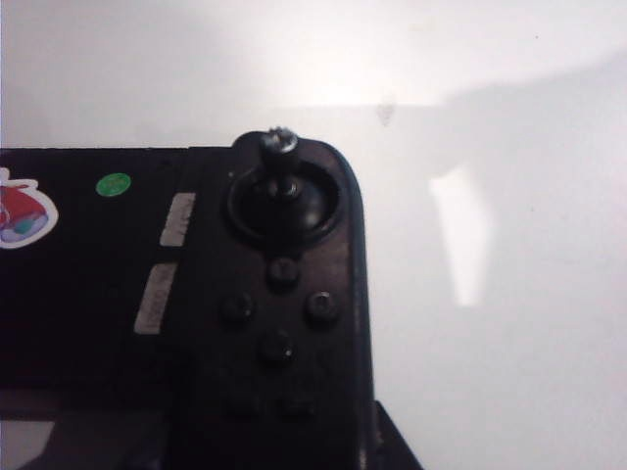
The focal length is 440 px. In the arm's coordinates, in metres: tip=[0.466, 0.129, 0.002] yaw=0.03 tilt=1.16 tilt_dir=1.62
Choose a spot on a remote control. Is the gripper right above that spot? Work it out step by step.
Remote control: at (186, 281)
Spot straight below the gripper: (277, 406)
Offset right in the picture ≈ -0.019 m
Offset up in the picture ≈ 0.022 m
Picture right, in the arm's axes = (cos(yaw), sin(yaw)) = (cos(0.03), sin(0.03)) = (1.000, 0.030)
Picture up, in the arm's axes = (-sin(yaw), cos(yaw)) = (-0.030, 1.000)
Move = offset right * picture right + offset up * picture up = -0.019 * (1.000, 0.030) + 0.022 * (-0.030, 1.000) = (-0.020, 0.021) m
Goal = tip + move = (0.466, 0.129) + (-0.020, 0.021) = (0.446, 0.150) m
Distance to move = sqrt((-0.020)^2 + 0.021^2) = 0.029 m
Lined up (within 0.02 m)? 0.029 >= 0.02, so no
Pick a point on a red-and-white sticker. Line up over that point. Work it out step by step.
Red-and-white sticker: at (29, 214)
Spot straight below the gripper: (277, 406)
Offset right in the picture ≈ -0.073 m
Offset up in the picture ≈ 0.049 m
Picture right, in the arm's axes = (cos(yaw), sin(yaw)) = (cos(0.03), sin(0.03)) = (1.000, 0.030)
Picture up, in the arm's axes = (-sin(yaw), cos(yaw)) = (-0.030, 1.000)
Move = offset right * picture right + offset up * picture up = -0.073 * (1.000, 0.030) + 0.049 * (-0.030, 1.000) = (-0.074, 0.047) m
Goal = tip + move = (0.466, 0.129) + (-0.074, 0.047) = (0.392, 0.176) m
Distance to move = sqrt((-0.074)^2 + 0.047^2) = 0.088 m
Lined up to begin with (within 0.02 m)? 0.088 >= 0.02, so no
